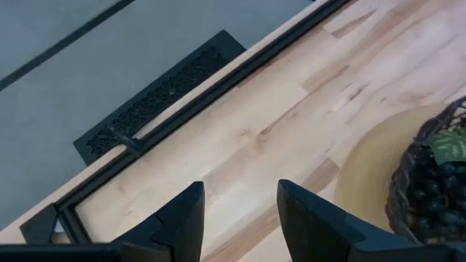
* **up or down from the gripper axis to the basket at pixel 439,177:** Down.
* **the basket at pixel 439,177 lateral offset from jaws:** Right by 27.3 centimeters.
